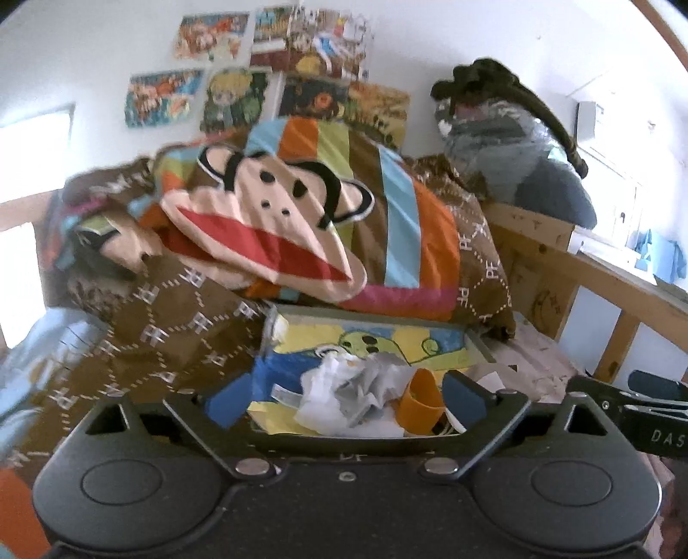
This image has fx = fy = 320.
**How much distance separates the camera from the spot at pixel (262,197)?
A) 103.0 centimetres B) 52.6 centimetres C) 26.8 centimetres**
B

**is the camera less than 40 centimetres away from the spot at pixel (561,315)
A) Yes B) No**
B

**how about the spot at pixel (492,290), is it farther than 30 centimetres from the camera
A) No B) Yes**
B

